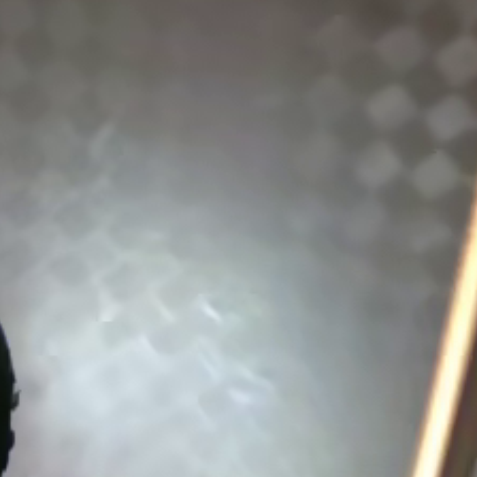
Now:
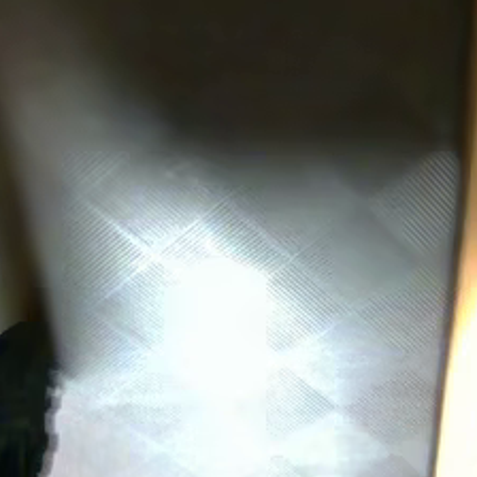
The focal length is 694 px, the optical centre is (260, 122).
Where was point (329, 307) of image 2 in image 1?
[382, 222]
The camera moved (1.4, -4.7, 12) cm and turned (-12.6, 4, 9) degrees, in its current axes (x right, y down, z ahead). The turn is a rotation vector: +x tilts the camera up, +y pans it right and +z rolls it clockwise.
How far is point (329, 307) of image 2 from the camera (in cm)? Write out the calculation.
In image 1: (382, 222)
Lens distortion: small
Without the rotation = (382, 222) rotated by (12.6, -4, -9) degrees = (334, 53)
Disparity in y = 53 - 307 = -254 px
Pixels from centre = 53 - 122 = -69 px
Depth = (focal length * move down - pixels from centre * move ahead) / disparity = (694 * (-4.7) - (-69) * 12) / (-254) = (-3261.8 - (-828)) / (-254) = -2433.8 / (-254) = 9.6 cm
